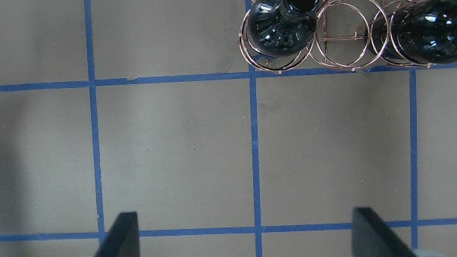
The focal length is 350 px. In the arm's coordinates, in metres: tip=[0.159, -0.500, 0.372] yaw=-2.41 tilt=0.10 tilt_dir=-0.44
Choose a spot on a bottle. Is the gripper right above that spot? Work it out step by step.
Bottle: pixel (289, 7)
Where the gripper would land: (235, 126)
Error right in the image: about 0.042 m
Error up in the image: about 0.120 m
Image right, in the arm's axes = (cos(yaw), sin(yaw)) = (cos(-2.41), sin(-2.41)) = (-0.744, -0.668)
Image up, in the arm's axes = (-sin(yaw), cos(yaw)) = (0.668, -0.744)
Move = error right * image right + error up * image up = 0.042 * (-0.744, -0.668) + 0.120 * (0.668, -0.744) = (0.049, -0.117) m
New position = tip + move = (0.159, -0.500) + (0.049, -0.117) = (0.208, -0.617) m
Distance to move = sqrt(0.049^2 + (-0.117)^2) = 0.127 m
Lined up (within 0.02 m)? 0.127 >= 0.02, so no
